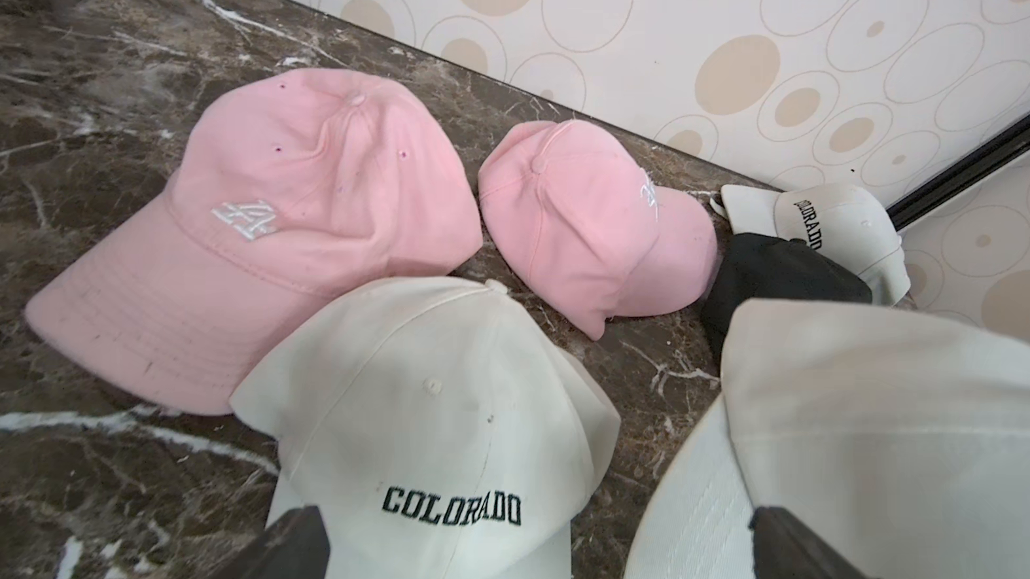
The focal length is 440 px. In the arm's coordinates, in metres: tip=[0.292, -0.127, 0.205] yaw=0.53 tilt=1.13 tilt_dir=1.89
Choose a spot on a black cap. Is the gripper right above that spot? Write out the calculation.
Black cap: at (769, 267)
Spot straight below the gripper: (397, 577)
Offset right in the image ~ 0.299 m
Offset up in the image ~ 0.237 m
Image right, in the arm's axes = (cos(yaw), sin(yaw)) = (cos(0.53), sin(0.53)) = (0.863, 0.506)
Image up, in the arm's axes = (-sin(yaw), cos(yaw)) = (-0.506, 0.863)
Move = offset right * image right + offset up * image up = 0.299 * (0.863, 0.506) + 0.237 * (-0.506, 0.863) = (0.138, 0.356) m
New position = tip + move = (0.292, -0.127) + (0.138, 0.356) = (0.430, 0.229) m
Length of the move = sqrt(0.138**2 + 0.356**2) = 0.382 m
Lined up (within 0.02 m)? 0.382 >= 0.02, so no
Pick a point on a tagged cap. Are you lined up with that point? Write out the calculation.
Tagged cap: at (315, 196)
Spot straight below the gripper: (397, 577)
Offset right in the image ~ -0.090 m
Offset up in the image ~ 0.190 m
Image right, in the arm's axes = (cos(yaw), sin(yaw)) = (cos(0.53), sin(0.53)) = (0.863, 0.506)
Image up, in the arm's axes = (-sin(yaw), cos(yaw)) = (-0.506, 0.863)
Move = offset right * image right + offset up * image up = -0.090 * (0.863, 0.506) + 0.190 * (-0.506, 0.863) = (-0.174, 0.118) m
New position = tip + move = (0.292, -0.127) + (-0.174, 0.118) = (0.118, -0.009) m
Length of the move = sqrt((-0.174)**2 + 0.118**2) = 0.210 m
Lined up (within 0.02 m)? 0.210 >= 0.02, so no
